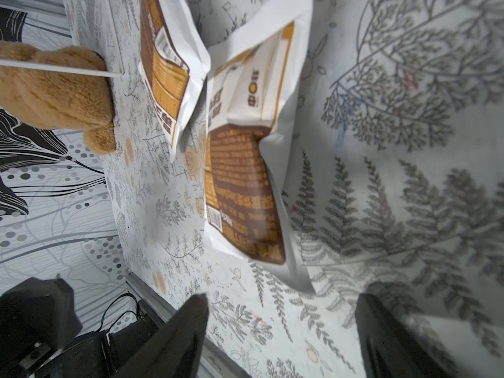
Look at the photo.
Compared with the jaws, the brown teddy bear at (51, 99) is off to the left.
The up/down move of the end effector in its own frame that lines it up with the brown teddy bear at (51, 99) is 4.2 cm up.
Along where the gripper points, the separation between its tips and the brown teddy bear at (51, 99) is 26.0 cm.
